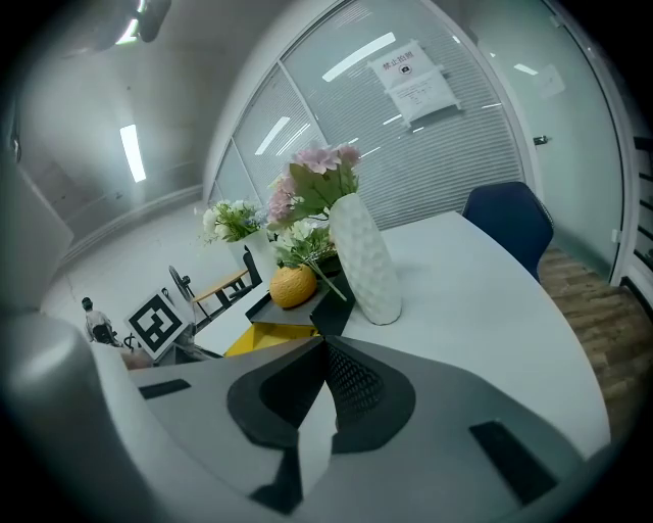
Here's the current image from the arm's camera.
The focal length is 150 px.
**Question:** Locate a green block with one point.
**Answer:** This image doesn't seem to have a green block in it.

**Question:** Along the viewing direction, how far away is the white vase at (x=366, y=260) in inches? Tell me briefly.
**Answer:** The depth of the white vase at (x=366, y=260) is 7.8 inches.

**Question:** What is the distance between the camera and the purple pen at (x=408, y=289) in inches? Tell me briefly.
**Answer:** No purple pen in view, so I can't say.

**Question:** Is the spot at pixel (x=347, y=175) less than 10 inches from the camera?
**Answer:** yes

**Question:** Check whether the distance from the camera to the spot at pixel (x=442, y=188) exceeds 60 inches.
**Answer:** no

